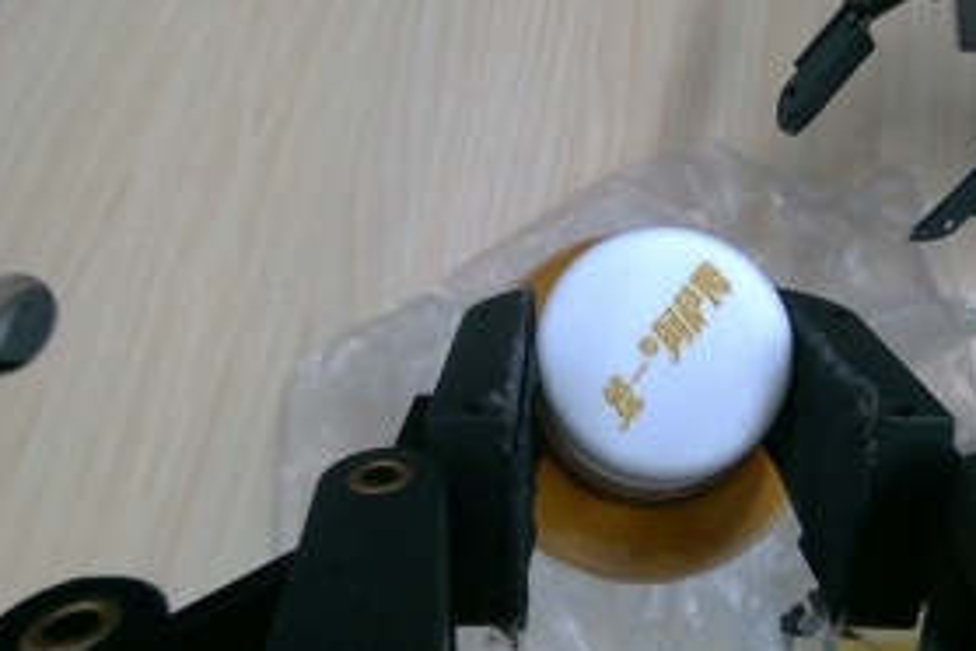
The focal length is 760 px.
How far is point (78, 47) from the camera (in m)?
0.395
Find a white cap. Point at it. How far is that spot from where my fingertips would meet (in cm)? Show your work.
Where the fingertips would meet: pixel (652, 355), depth ≈ 11.4 cm
White cap: pixel (662, 330), depth ≈ 9.1 cm
Forward = object depth − fingertip depth = 9.1 − 11.4 = -2.3 cm
Right of the fingertips ≈ -0.1 cm
Down from the fingertips ≈ -0.4 cm
Straight-line distance = √(forward² + right² + down²) = √((-2.3)² + (-0.1)² + (-0.4)²) = 2.3 cm
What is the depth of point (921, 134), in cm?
35.6
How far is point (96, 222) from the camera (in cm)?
36.4
